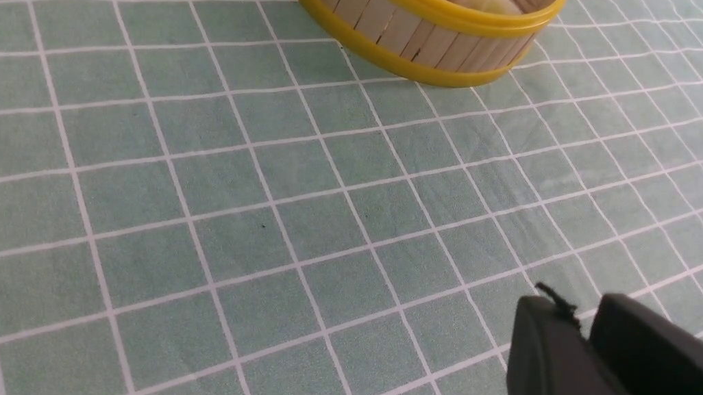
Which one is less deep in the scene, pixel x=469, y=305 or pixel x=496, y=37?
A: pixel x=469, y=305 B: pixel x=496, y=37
A
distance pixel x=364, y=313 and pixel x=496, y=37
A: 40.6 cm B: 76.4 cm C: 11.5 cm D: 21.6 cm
D
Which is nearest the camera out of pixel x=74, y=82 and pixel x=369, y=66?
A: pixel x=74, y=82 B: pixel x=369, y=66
A
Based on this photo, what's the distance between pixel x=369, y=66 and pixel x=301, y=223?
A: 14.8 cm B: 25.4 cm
A
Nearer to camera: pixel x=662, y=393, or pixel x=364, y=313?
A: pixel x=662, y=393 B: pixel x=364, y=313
A
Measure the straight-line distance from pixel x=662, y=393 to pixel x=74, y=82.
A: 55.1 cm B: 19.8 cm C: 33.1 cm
C
